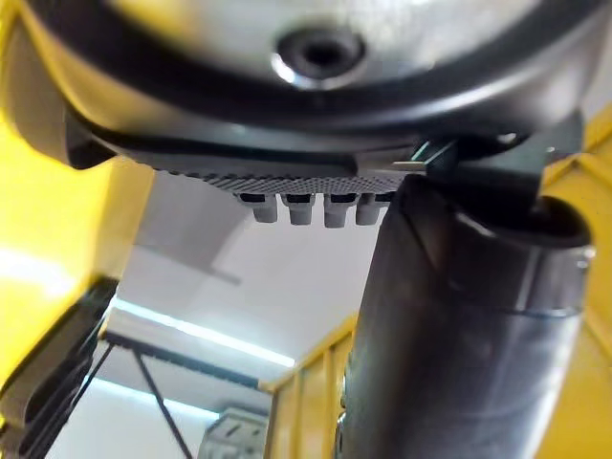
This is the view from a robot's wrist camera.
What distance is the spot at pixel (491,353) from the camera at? 5.6 centimetres.
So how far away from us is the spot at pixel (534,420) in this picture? 6.0 centimetres.
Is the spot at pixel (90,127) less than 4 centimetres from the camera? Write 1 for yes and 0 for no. 0
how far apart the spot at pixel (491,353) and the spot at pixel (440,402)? 1.7 centimetres.
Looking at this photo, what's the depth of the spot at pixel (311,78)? 4.7 centimetres.
